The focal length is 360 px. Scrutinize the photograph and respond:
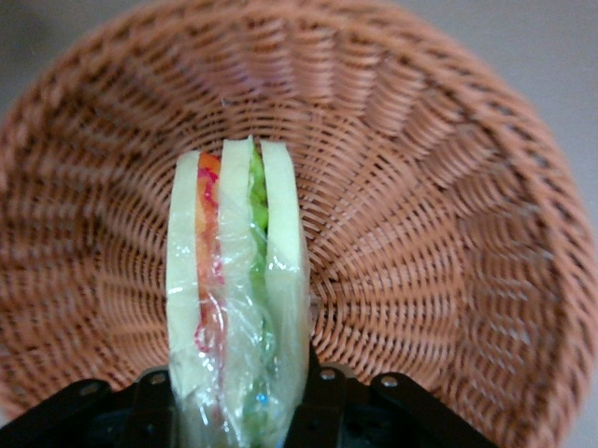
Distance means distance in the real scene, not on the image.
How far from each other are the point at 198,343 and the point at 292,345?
0.03 metres

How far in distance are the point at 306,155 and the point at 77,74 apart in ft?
0.35

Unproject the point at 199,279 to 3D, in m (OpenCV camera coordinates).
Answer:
(-0.032, 0.016, 0.115)

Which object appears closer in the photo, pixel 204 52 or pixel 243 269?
pixel 243 269

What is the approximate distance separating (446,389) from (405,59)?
17.7cm

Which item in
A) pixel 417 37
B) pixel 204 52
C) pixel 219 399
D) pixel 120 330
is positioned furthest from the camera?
pixel 120 330

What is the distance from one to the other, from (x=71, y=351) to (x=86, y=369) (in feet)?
0.05

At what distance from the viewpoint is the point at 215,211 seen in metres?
0.12

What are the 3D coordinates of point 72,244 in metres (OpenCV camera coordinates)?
(-0.130, 0.009, 0.204)

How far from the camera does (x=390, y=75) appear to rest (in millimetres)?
150

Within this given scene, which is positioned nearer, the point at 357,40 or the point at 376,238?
the point at 357,40

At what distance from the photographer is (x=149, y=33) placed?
146 millimetres

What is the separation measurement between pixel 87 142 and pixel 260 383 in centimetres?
14.7

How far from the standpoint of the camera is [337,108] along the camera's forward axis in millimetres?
181

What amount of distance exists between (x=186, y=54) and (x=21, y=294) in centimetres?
15.2

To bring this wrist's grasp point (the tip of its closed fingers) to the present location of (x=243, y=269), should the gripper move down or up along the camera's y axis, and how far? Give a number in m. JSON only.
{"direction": "up", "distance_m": 0.039}

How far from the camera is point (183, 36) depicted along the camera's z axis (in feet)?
0.49

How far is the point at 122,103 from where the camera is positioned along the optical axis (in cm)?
17.2

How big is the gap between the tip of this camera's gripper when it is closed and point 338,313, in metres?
0.06

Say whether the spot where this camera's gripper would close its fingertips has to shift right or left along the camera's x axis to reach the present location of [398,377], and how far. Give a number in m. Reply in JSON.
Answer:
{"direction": "right", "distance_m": 0.043}

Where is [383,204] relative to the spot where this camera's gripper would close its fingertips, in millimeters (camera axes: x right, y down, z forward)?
(55, -65, 27)

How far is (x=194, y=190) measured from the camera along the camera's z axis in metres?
0.12

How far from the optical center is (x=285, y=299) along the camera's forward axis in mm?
116

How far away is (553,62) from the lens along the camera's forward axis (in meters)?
0.19

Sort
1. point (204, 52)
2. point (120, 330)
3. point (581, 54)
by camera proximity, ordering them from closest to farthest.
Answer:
1. point (204, 52)
2. point (581, 54)
3. point (120, 330)

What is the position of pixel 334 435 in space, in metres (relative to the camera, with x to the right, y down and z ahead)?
(0.008, 0.048, 0.083)

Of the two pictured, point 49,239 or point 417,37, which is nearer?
point 417,37
